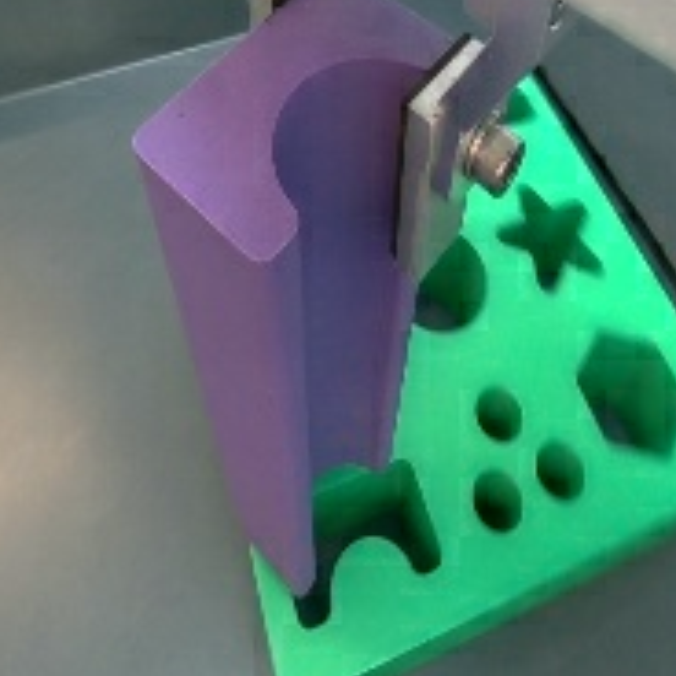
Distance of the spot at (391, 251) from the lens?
about 13.9 centimetres
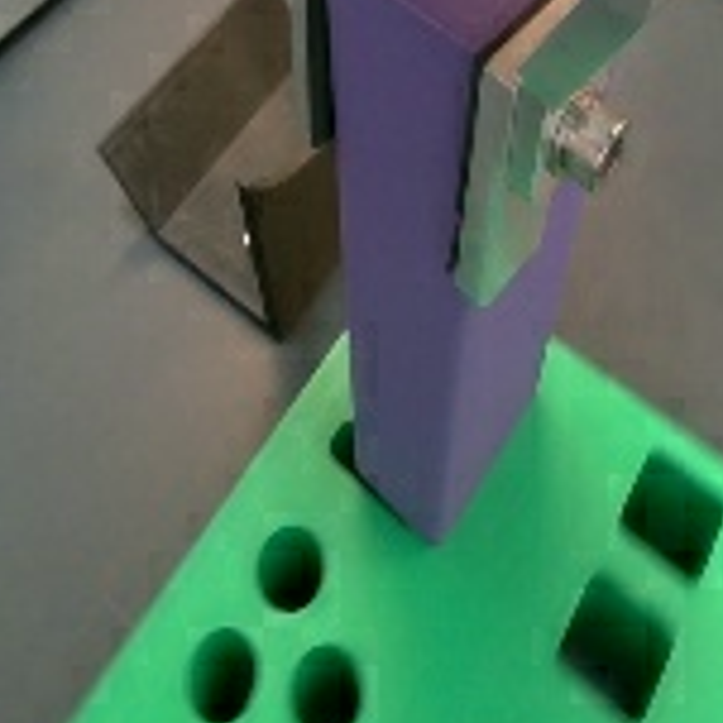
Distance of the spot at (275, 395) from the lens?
about 32.5 centimetres
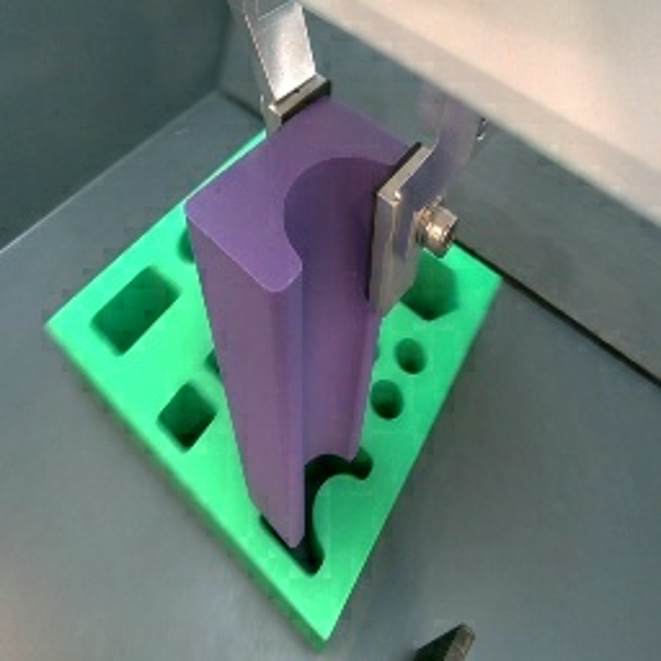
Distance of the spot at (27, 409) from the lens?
about 28.6 centimetres
